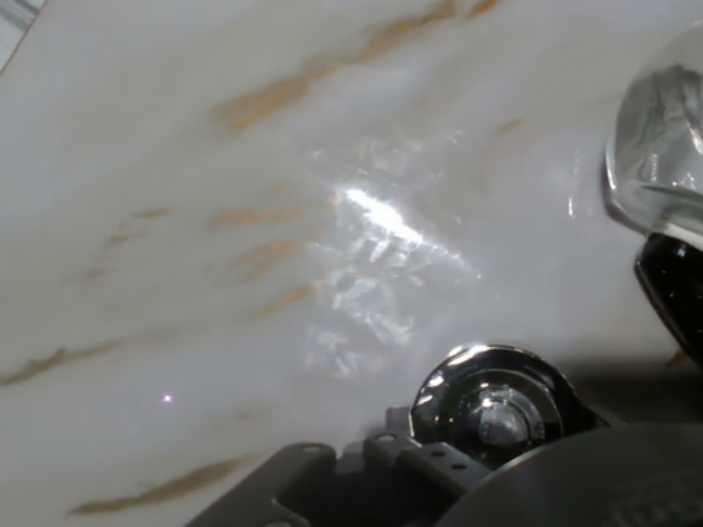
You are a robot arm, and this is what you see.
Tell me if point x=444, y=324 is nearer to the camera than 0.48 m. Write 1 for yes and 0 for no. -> 1
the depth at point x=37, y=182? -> approx. 0.272 m
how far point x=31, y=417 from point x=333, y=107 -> approx. 0.168 m
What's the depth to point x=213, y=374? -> approx. 0.256 m
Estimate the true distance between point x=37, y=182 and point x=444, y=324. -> approx. 0.171 m
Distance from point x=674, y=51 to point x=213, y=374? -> approx. 0.203 m
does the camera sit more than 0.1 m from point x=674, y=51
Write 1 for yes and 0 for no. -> 1
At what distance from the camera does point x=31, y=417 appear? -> approx. 0.266 m
